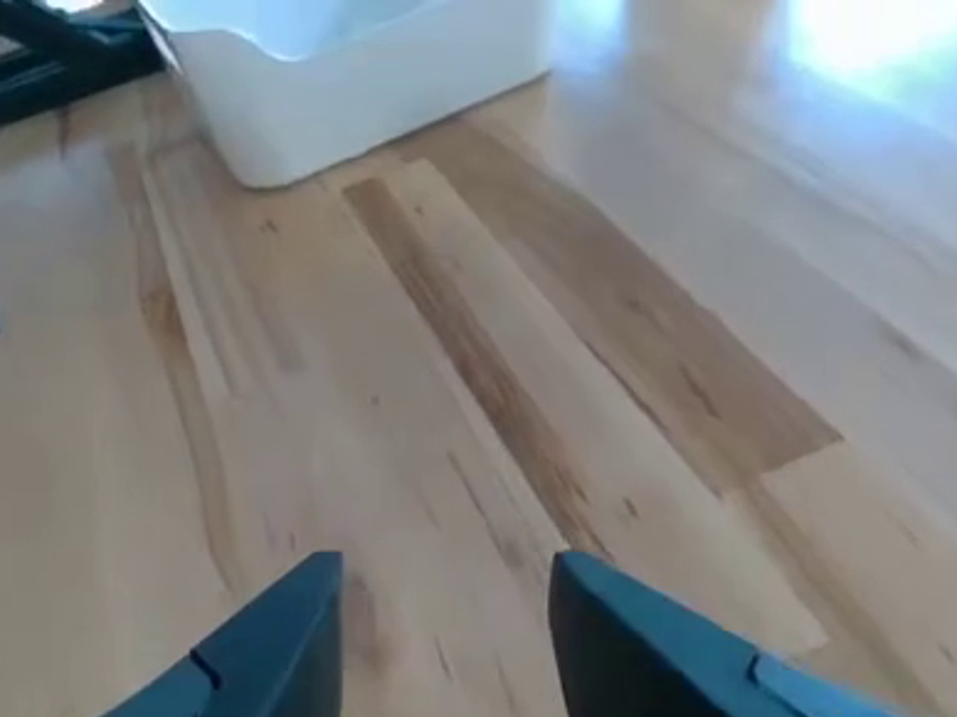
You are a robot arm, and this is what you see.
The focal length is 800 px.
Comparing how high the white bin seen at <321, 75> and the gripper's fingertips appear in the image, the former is higher.
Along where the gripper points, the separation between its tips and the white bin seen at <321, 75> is 30.1cm.
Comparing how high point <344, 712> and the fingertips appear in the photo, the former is lower.
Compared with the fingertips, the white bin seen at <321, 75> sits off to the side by 3.9cm left.
